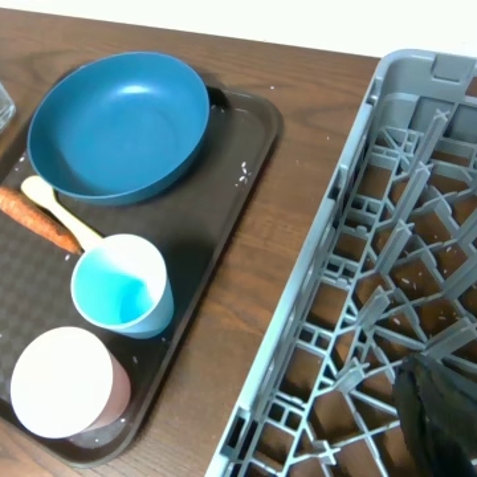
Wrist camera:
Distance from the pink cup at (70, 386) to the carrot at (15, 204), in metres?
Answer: 0.233
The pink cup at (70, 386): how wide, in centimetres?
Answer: 8.1
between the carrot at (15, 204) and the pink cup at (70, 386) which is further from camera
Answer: carrot
